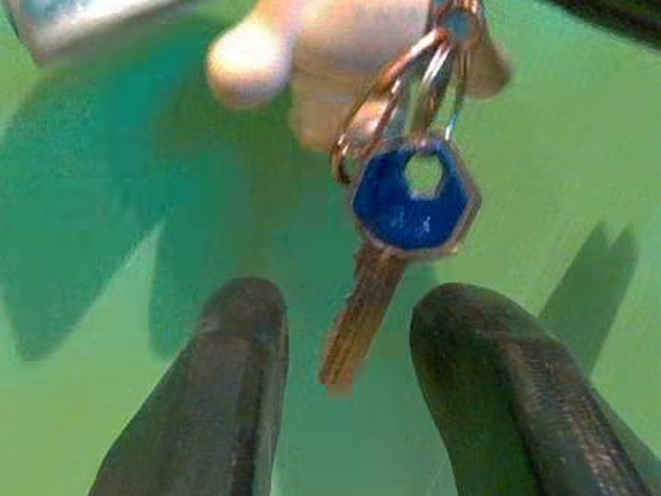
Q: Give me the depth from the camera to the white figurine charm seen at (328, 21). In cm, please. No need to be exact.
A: 9
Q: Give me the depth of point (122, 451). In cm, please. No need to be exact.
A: 7
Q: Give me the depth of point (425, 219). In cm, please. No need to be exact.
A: 9
